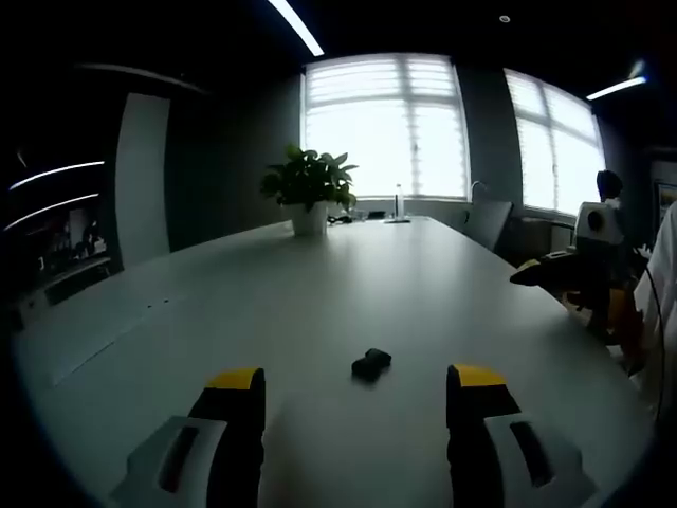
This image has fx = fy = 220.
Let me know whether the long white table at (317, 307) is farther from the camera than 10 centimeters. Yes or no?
Yes
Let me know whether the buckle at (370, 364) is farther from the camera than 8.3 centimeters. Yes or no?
Yes
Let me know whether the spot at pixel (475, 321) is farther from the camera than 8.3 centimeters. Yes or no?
Yes
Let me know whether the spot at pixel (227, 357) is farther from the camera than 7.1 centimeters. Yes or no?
Yes
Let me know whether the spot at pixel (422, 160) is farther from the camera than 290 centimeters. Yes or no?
No
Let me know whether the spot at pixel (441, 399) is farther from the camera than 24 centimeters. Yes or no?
No
